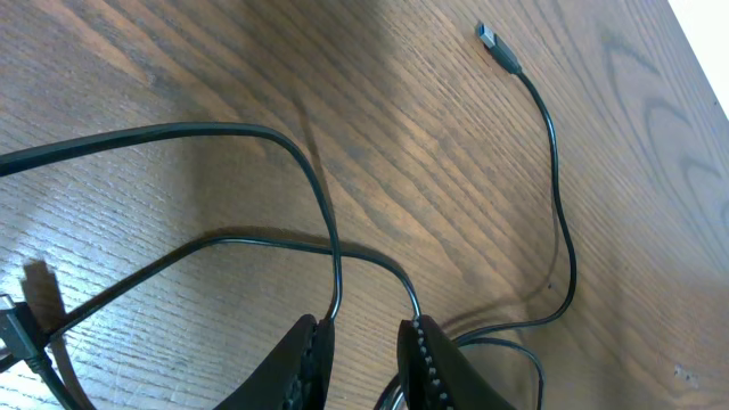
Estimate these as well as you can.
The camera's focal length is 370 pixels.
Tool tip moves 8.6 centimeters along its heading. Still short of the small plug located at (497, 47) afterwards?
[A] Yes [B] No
A
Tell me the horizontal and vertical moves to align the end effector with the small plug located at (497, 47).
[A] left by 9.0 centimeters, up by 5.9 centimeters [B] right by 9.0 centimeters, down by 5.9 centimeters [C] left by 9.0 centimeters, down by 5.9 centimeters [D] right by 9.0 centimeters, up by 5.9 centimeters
D
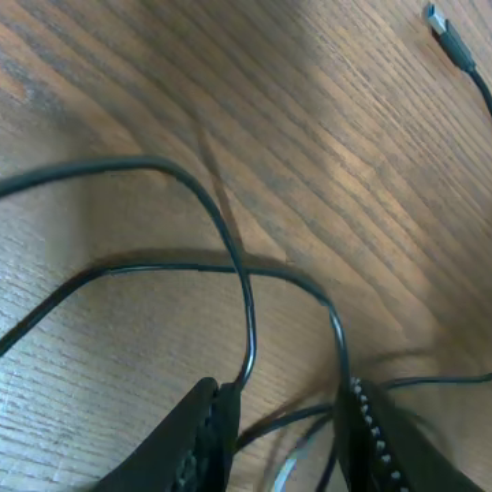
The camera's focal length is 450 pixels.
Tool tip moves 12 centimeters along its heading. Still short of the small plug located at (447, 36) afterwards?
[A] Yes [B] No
A
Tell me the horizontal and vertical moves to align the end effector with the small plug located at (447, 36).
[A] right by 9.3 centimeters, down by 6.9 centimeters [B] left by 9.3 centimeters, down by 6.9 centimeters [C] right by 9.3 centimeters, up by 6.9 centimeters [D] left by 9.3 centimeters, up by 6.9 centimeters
C
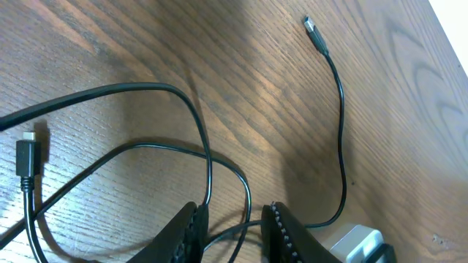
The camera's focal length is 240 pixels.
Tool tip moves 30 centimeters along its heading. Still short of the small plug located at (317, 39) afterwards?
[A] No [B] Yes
A
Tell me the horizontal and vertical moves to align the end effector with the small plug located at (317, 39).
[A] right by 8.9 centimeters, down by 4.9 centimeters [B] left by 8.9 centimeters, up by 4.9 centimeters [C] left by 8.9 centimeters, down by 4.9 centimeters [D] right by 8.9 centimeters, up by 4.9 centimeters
D
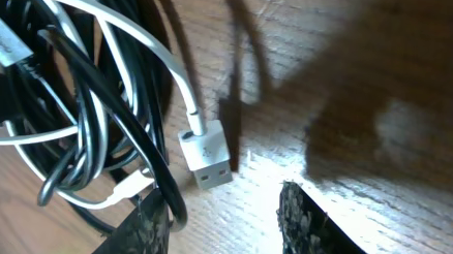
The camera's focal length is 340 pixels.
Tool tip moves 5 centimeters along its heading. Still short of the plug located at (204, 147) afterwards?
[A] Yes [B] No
B
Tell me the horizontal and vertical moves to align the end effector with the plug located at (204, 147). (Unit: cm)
left by 0.4 centimeters, up by 1.2 centimeters
